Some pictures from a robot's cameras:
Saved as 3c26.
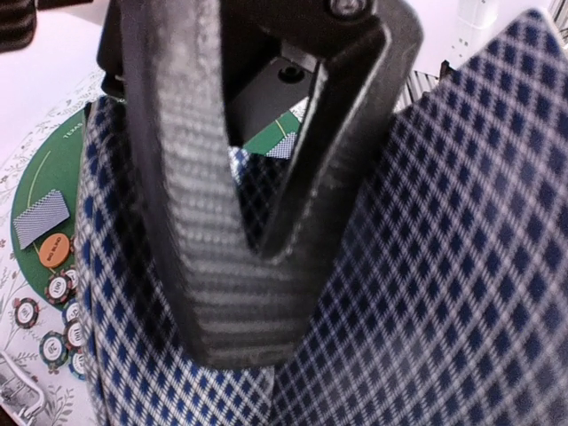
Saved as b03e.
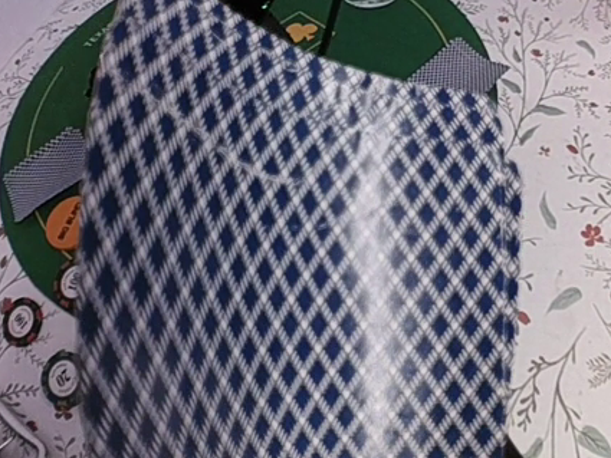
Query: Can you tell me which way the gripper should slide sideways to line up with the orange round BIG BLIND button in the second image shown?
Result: left
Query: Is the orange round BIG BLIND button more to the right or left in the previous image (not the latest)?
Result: left
